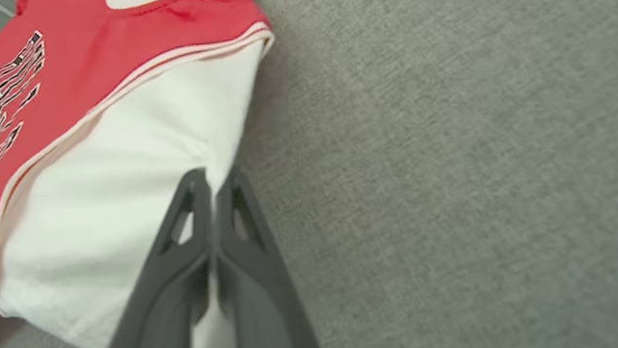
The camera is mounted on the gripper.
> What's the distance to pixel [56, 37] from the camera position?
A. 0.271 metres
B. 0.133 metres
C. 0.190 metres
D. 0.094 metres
A
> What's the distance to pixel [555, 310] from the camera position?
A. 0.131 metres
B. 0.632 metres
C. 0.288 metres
A
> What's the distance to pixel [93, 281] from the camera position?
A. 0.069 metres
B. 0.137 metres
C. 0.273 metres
B
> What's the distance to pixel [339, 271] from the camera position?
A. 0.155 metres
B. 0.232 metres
A
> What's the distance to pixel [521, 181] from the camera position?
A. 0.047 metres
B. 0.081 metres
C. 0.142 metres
C
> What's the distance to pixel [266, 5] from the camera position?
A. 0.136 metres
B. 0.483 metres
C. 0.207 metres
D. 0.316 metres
C
